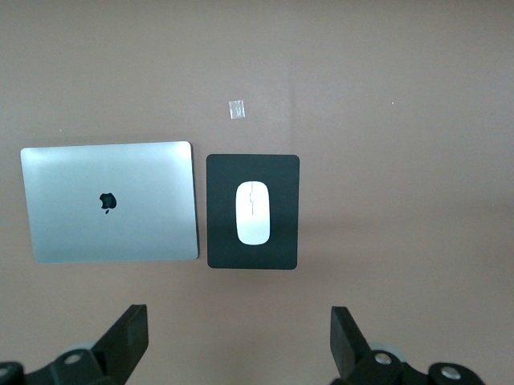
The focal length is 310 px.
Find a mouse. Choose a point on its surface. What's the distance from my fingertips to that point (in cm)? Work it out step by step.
Where the fingertips would meet: pixel (239, 313), depth: about 16.4 cm
Mouse: pixel (254, 211), depth: about 53.0 cm
Forward = object depth - fingertip depth = 53.0 - 16.4 = 36.6 cm
Right of the fingertips: about 0.3 cm
Down from the fingertips: about -3.6 cm
Total distance = sqrt(forward^2 + right^2 + down^2) = sqrt(36.6^2 + 0.3^2 + (-3.6)^2) = 36.8 cm
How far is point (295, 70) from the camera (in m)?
0.522
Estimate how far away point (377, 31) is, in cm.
51.0
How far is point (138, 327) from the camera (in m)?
0.140
